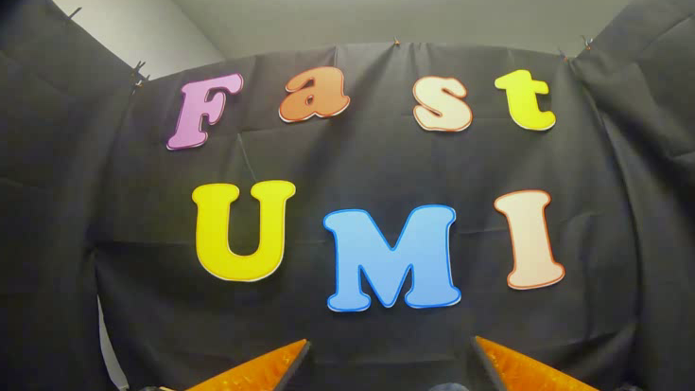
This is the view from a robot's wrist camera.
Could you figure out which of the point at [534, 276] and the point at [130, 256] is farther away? point at [130, 256]
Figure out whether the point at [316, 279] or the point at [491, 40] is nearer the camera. point at [316, 279]
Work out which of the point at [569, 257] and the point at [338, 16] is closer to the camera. point at [569, 257]
